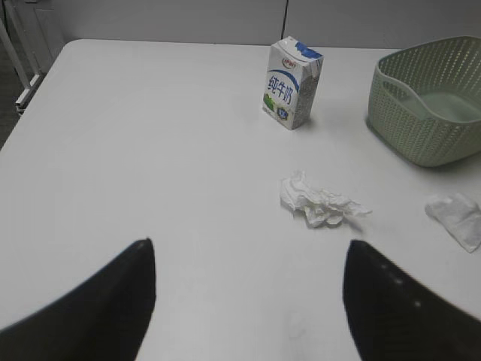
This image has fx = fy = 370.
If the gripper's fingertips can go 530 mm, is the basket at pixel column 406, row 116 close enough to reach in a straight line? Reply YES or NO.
YES.
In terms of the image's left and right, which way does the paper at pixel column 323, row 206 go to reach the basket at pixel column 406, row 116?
right
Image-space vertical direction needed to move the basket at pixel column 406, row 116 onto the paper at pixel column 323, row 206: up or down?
down
